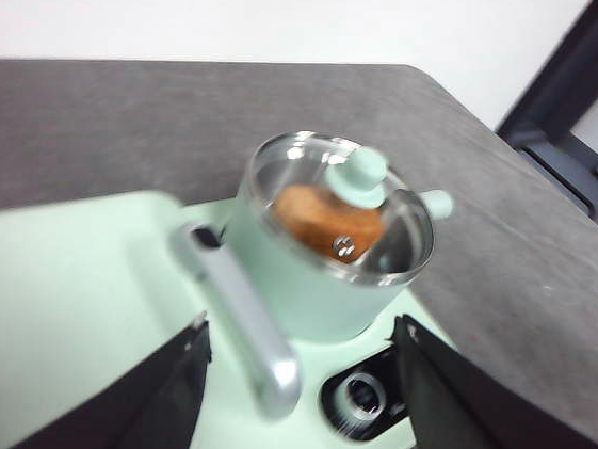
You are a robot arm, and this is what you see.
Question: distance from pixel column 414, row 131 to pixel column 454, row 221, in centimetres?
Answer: About 21.1 cm, straight-line.

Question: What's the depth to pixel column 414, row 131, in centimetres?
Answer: It's roughly 82.8 cm from the lens.

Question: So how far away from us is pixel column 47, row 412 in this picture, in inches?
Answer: Roughly 10.0 in.

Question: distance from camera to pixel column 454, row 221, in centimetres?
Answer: I'd estimate 68.7 cm.

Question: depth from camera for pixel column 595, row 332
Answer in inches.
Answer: 24.9 in from the camera.

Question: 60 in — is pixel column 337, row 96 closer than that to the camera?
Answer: Yes

